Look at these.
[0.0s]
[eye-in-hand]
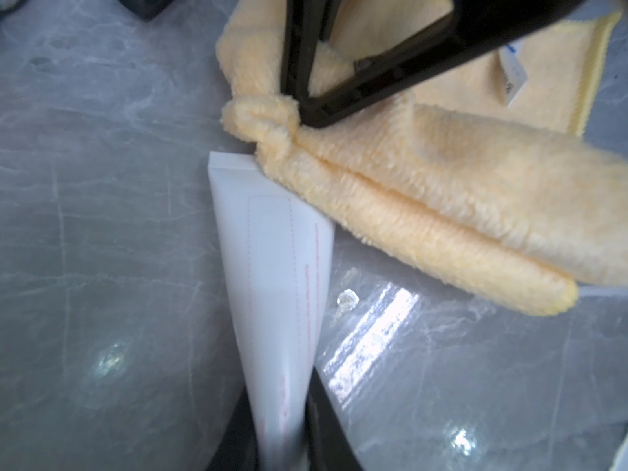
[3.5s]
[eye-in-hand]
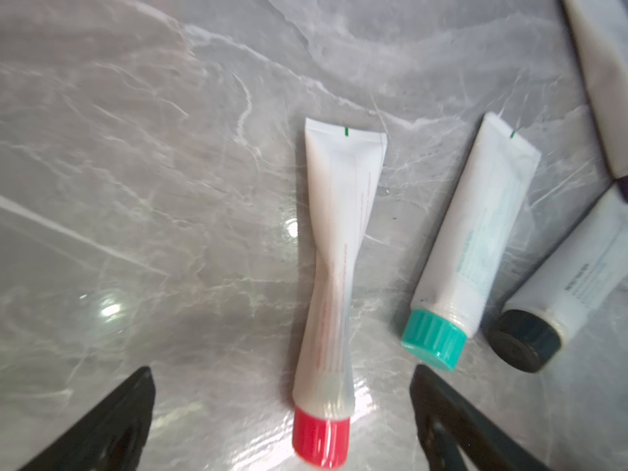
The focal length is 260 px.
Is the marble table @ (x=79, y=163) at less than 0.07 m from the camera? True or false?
False.
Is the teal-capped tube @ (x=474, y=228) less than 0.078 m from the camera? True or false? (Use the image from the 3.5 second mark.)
False.
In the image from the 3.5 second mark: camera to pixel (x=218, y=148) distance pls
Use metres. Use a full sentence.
The depth of pixel (x=218, y=148) is 0.150 m.
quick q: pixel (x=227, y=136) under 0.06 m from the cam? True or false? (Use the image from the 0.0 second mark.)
False.
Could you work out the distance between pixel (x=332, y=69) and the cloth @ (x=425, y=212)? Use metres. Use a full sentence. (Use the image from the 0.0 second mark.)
Pixel (x=332, y=69) and the cloth @ (x=425, y=212) are 0.055 m apart.
